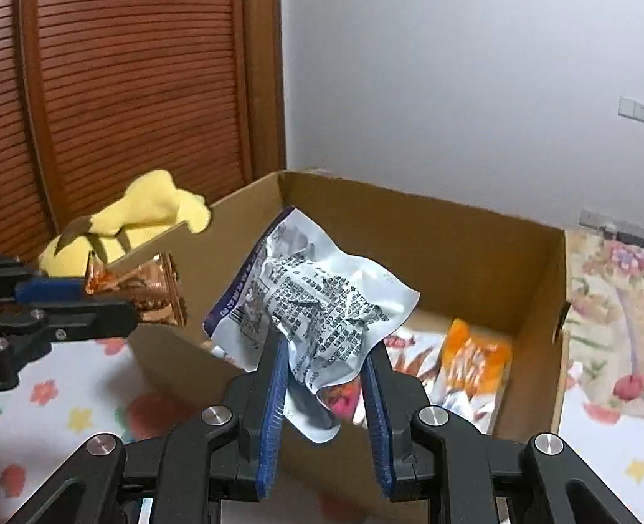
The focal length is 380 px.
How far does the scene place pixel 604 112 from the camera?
1.36 metres

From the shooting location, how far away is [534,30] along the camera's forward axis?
4.443ft

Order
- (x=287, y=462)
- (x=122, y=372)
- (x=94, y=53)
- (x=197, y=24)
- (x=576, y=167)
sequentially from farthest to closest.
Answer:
1. (x=576, y=167)
2. (x=197, y=24)
3. (x=94, y=53)
4. (x=122, y=372)
5. (x=287, y=462)

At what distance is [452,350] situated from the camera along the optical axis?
320mm

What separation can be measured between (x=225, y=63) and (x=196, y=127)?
0.773 ft

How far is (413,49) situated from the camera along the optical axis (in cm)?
171.6

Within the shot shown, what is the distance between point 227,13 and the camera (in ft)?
3.28

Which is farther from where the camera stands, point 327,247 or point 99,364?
point 99,364

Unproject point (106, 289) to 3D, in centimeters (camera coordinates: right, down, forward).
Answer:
(-10.2, 1.4, 16.2)

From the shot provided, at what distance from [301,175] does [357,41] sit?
181.8 centimetres

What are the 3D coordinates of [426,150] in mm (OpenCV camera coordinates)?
(566, -601, 1963)

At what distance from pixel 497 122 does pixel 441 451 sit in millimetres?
1973

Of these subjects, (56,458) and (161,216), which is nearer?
(56,458)

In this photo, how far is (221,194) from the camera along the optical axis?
1.24 metres

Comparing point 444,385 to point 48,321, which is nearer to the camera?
point 48,321

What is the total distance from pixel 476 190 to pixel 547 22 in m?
0.98

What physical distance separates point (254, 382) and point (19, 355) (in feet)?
0.31

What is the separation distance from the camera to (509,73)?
1.53 metres

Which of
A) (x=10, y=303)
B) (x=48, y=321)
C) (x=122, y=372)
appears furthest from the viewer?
(x=122, y=372)

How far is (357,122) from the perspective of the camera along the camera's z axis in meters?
2.09

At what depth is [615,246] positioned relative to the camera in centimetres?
100.9

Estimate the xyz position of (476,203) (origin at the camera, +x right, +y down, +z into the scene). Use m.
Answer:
(0.845, -0.315, 1.957)

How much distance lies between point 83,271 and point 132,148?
1.466ft
